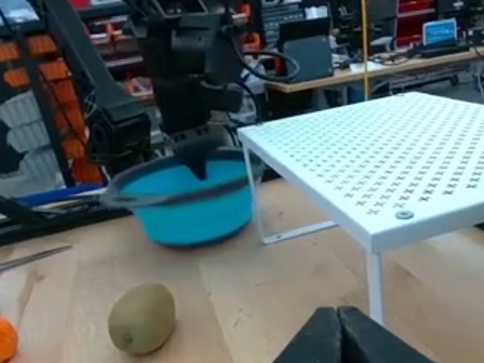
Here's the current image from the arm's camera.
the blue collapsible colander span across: 140mm
